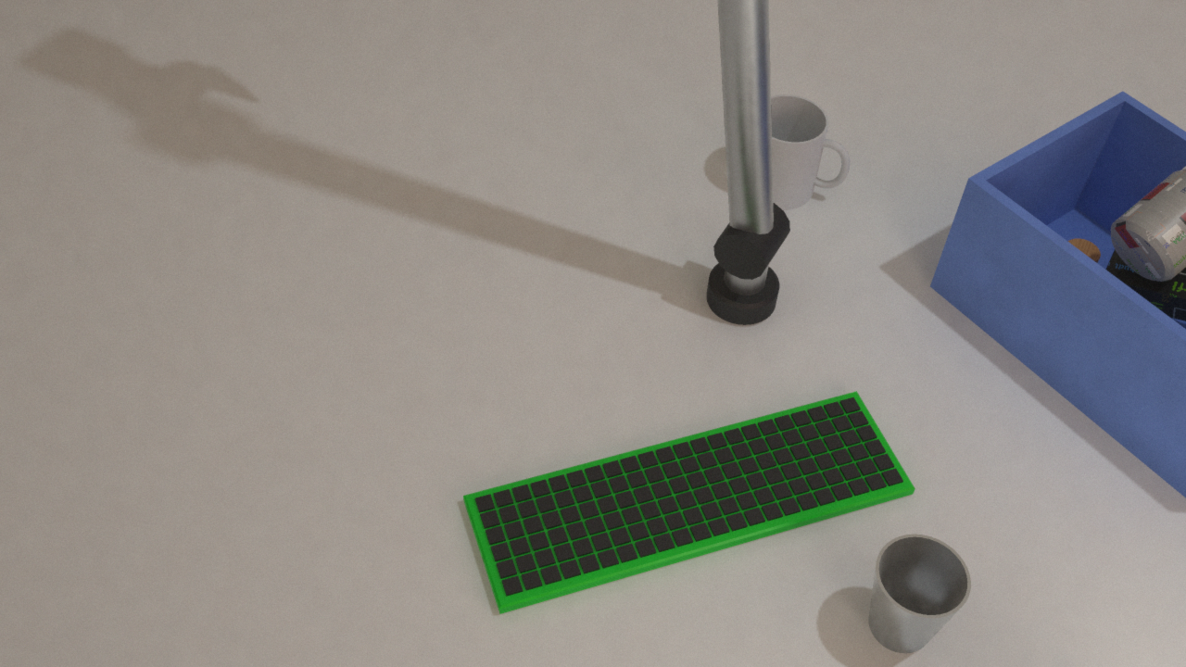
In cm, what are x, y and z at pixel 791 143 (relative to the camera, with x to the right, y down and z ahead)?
(23.1, -22.1, 142.8)

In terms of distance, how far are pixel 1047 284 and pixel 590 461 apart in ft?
1.67

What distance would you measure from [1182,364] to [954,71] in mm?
654

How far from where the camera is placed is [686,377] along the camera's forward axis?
1334mm

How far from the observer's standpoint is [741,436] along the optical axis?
1.26 metres

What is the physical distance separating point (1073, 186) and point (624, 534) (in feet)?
2.36

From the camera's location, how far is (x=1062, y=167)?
55.52 inches

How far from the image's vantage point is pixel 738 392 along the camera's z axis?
132.3cm

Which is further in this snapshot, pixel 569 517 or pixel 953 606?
pixel 569 517

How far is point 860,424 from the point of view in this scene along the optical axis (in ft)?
4.20

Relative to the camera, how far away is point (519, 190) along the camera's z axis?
59.72 inches

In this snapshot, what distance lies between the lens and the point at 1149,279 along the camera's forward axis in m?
1.28

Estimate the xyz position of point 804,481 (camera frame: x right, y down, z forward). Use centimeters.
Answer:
(21.2, 14.8, 123.1)

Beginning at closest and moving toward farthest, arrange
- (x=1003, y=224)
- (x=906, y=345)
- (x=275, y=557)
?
(x=275, y=557) < (x=1003, y=224) < (x=906, y=345)

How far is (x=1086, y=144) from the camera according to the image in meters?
1.41

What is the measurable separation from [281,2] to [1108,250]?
1163 millimetres

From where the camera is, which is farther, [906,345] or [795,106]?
[795,106]
